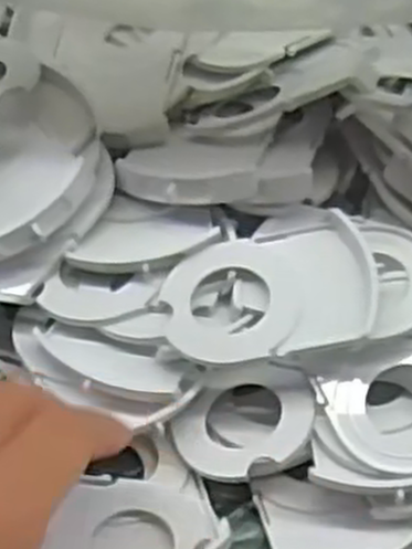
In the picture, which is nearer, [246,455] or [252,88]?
[246,455]

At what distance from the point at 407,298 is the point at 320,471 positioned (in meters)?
0.071

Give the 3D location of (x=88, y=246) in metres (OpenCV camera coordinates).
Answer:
(-0.045, -0.010, 0.351)

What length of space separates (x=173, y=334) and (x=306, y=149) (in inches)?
3.75

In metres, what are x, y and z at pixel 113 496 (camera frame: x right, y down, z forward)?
(-0.033, 0.080, 0.313)

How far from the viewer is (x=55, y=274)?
345mm

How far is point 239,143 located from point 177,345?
0.093 m

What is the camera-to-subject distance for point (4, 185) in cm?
34.2

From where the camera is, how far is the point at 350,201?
38.0 cm

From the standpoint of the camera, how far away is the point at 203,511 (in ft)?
1.028

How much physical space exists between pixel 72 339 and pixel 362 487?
0.398 feet

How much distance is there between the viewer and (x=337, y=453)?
0.310m

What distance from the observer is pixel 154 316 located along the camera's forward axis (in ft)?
1.088

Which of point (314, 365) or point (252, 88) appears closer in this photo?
point (314, 365)

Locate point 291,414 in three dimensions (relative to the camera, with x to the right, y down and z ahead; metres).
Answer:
(0.032, 0.052, 0.322)

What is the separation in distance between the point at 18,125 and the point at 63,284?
0.062m

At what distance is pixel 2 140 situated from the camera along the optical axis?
34.9 centimetres

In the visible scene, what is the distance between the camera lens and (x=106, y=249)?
13.85 inches

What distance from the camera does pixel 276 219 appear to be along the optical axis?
35.0 centimetres

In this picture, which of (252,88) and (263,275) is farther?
(252,88)

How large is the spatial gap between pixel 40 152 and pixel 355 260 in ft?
0.413
